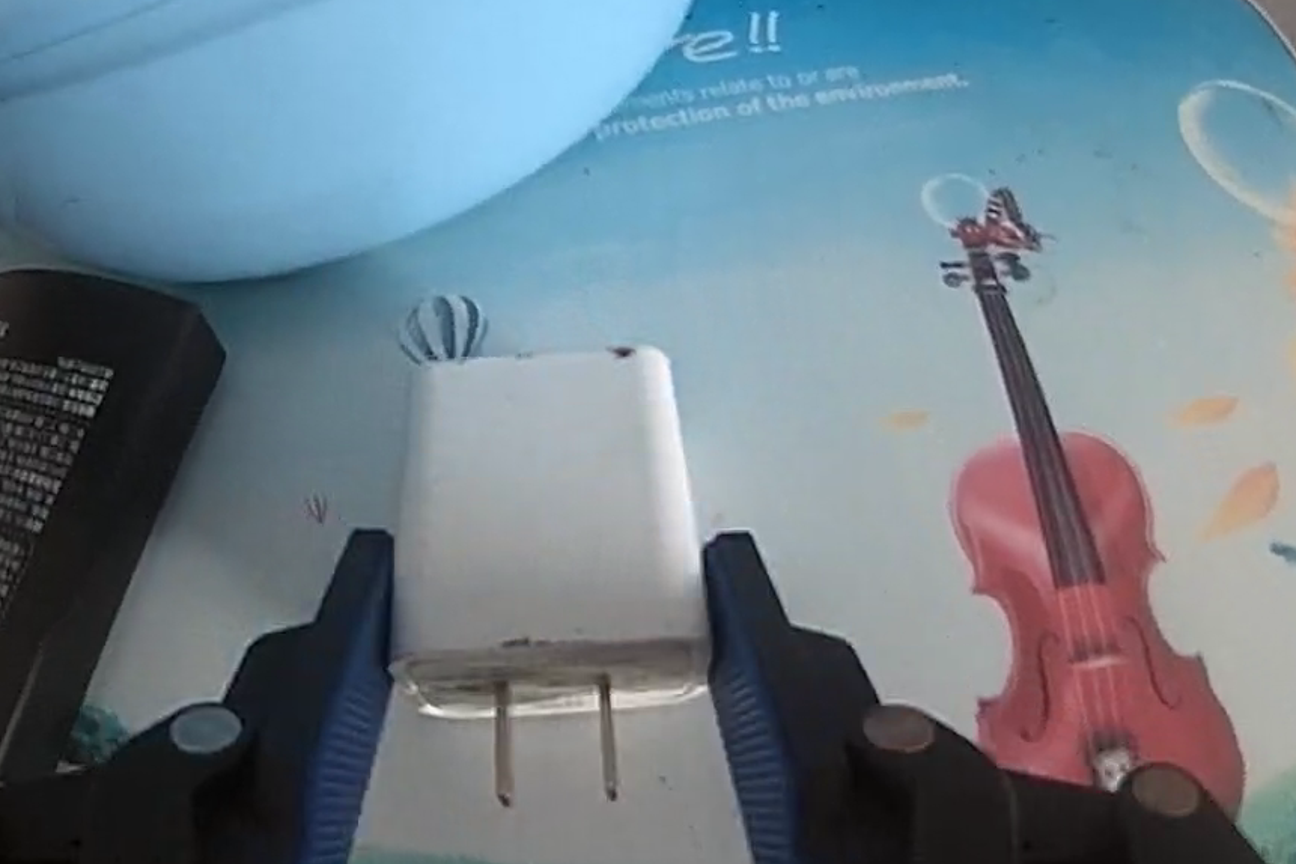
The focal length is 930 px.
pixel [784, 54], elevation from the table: 0cm
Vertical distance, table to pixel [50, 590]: 2cm
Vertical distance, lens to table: 13cm
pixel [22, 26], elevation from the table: 9cm
